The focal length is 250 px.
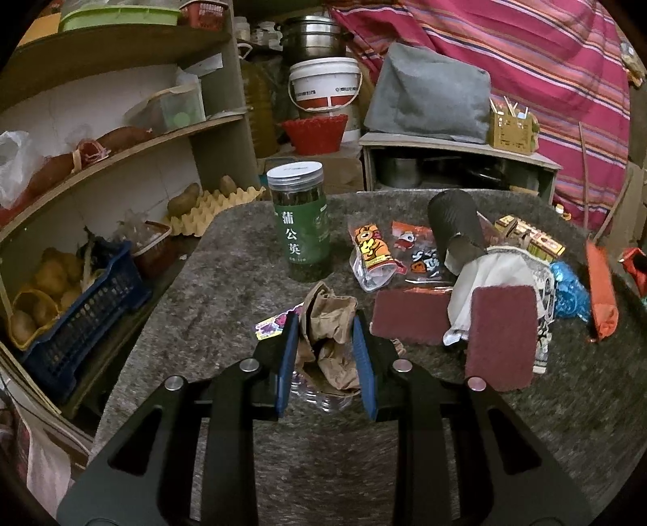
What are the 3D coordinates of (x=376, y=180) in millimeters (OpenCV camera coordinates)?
(205, -299, 925)

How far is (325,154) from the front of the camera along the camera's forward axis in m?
0.759

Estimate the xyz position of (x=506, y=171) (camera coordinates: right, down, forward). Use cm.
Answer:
(73.2, -34.5, 76.4)

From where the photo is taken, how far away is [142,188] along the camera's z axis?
1.934 feet

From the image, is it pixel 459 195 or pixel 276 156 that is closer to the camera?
pixel 459 195

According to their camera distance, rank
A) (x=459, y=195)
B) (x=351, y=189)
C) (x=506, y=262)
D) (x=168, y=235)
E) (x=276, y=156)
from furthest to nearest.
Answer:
(x=276, y=156) → (x=351, y=189) → (x=168, y=235) → (x=459, y=195) → (x=506, y=262)

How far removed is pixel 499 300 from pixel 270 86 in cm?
111.2

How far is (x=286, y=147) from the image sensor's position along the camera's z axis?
0.929m

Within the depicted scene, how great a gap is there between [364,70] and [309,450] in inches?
49.09

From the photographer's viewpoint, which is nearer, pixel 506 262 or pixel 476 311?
pixel 476 311

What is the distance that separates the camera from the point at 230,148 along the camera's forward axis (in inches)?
28.93

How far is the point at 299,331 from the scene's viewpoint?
0.109 m

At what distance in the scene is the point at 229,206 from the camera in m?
0.700

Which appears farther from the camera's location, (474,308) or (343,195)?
(343,195)

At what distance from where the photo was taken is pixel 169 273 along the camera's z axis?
1.629 feet

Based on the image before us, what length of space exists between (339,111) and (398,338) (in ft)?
3.001

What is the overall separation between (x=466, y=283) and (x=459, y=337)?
0.046 metres

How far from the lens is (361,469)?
118 millimetres

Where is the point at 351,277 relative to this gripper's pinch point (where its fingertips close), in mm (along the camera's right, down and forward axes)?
(32, -12, 158)

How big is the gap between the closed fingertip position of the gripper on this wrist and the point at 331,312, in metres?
0.014

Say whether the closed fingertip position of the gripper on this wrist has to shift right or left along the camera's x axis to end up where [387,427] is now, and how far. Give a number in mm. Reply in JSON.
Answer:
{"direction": "right", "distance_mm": 46}

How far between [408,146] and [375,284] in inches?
24.82

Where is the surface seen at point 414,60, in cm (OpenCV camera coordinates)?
(32.2, -70.1, 63.9)

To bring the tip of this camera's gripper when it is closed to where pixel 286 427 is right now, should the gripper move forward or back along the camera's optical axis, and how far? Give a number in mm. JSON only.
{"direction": "forward", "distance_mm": 20}

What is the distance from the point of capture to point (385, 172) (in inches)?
34.99

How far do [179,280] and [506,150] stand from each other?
97.5 centimetres

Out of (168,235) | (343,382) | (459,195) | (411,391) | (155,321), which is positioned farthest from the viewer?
(168,235)
